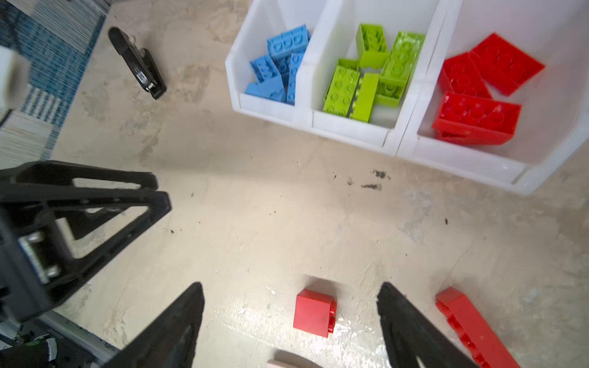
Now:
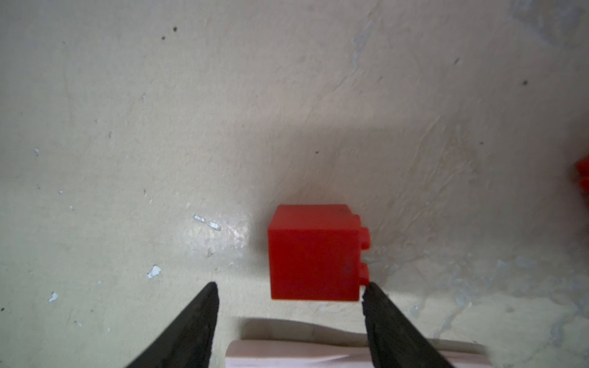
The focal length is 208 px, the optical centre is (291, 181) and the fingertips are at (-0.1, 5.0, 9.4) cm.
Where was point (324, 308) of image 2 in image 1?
[317, 351]
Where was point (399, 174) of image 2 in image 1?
[356, 284]
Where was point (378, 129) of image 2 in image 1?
[346, 262]
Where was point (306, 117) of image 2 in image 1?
[318, 252]
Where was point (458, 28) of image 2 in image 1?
[377, 229]
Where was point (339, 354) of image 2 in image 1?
out of view
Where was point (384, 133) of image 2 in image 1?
[349, 264]
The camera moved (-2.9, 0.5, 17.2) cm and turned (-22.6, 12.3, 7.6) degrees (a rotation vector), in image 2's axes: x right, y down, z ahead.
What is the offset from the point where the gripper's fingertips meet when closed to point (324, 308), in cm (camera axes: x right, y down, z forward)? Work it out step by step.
Same point in image 1: (317, 351)
Lens distortion: small, but non-square pixels can throw off triangulation
Depth ≈ 12.5 cm
Right of the camera ≈ 2.0 cm
Down from the camera ≈ 7.2 cm
Offset = (right, down, depth) - fingertips = (2.0, 7.2, 12.5) - (-0.1, 5.0, 9.4) = (2.1, 2.2, 3.1) cm
Would the fingertips close on that exact spot? no
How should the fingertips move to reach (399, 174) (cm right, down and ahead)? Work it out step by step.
Same point in image 1: (356, 284)
Lens distortion: small
Corrected for the turn = (356, 284) rotated by (22.6, -12.3, -7.6) degrees = (311, 187)
Disparity in x = 311 - 399 = -88 px
Pixels from centre = 311 - 291 = 20 px
Depth = (focal length × move right - pixels from centre × move ahead) / disparity = (208 × (-2.9) - 20 × 17.2) / (-88) = (-603.2 - 344) / (-88) = -947.2 / (-88) = 10.8 cm
Right of the camera = (x - centre x) × depth / focal length = (399 - 291) × 10.8 / 208 = 5.6 cm
Down from the camera = (y - centre y) × depth / focal length = (174 - 181) × 10.8 / 208 = -0.4 cm
Offset = (right, down, depth) - fingertips = (5.6, -0.4, 10.8) - (-0.1, 5.0, 9.4) = (5.7, -5.4, 1.4) cm
Would the fingertips close on that exact spot? no
